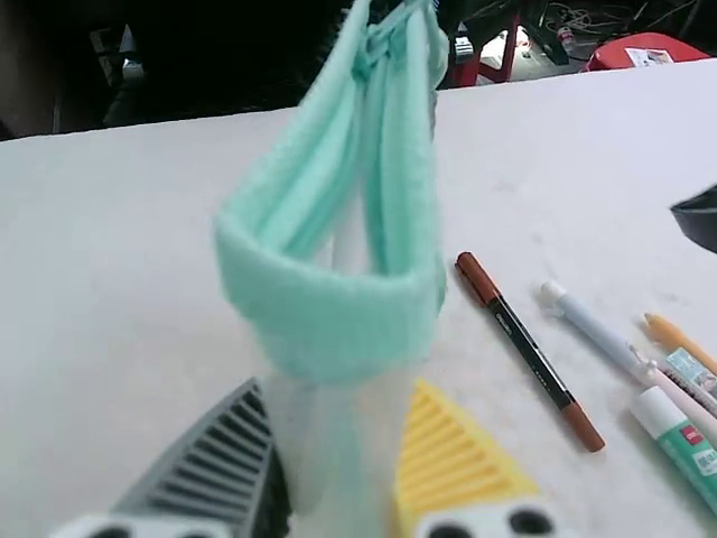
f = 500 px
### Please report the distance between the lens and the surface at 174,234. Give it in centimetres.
It's about 35 cm away.

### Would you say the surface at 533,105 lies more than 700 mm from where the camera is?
nope

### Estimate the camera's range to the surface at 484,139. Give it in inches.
Estimated at 17 in.

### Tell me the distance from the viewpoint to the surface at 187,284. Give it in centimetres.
The depth is 32 cm.

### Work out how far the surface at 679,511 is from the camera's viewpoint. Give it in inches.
It's about 10 in away.

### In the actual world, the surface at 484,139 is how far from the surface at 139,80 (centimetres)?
approx 48 cm

